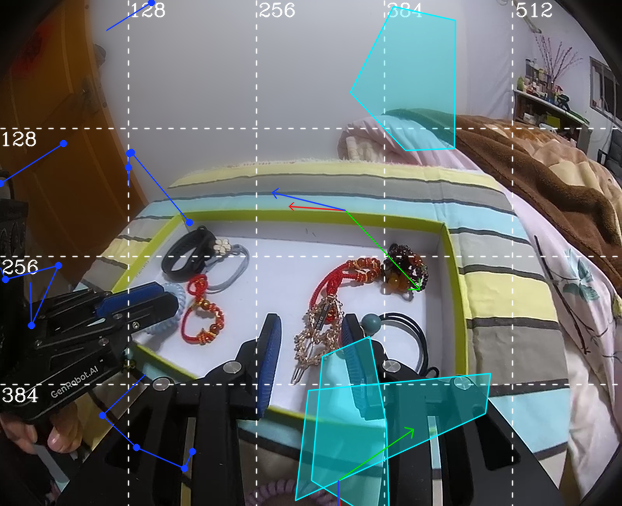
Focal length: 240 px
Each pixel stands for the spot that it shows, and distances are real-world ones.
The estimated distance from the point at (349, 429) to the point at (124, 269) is 12 inches.
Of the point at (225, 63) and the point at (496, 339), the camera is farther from the point at (225, 63).
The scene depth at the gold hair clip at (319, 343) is 6 inches.
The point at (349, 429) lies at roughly 4 inches from the camera.
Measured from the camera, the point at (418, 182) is 11 inches away.
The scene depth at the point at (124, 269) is 10 inches.
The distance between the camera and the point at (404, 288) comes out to 7 inches.
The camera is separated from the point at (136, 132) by 35 inches.
